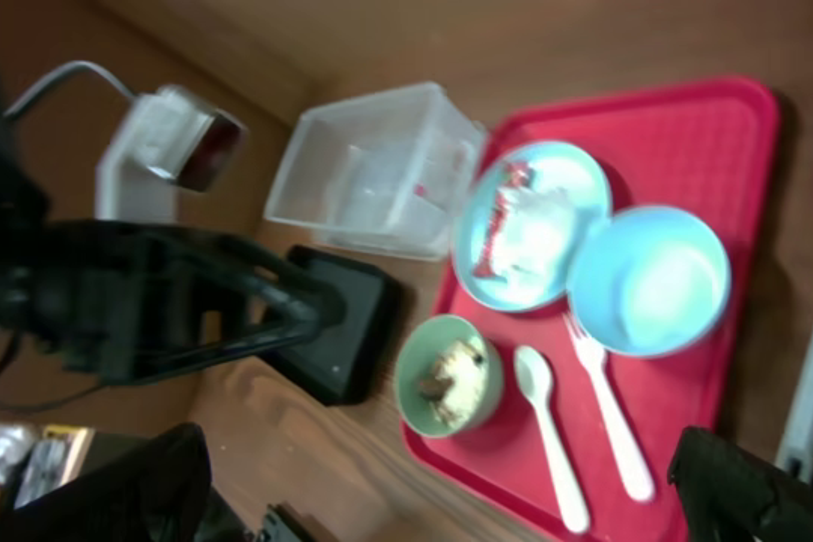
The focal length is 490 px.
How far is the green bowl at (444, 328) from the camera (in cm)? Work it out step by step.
True size ≈ 12.0 cm
Edges: (448, 315), (448, 435)
Size in the image = 435 - 315 = 120 px
Distance from the camera = focal length × true size / size in the image = 490 × 12.0 / 120 = 49.0 cm
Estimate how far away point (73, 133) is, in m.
0.779
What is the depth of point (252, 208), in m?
0.982
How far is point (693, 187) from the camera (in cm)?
41.5
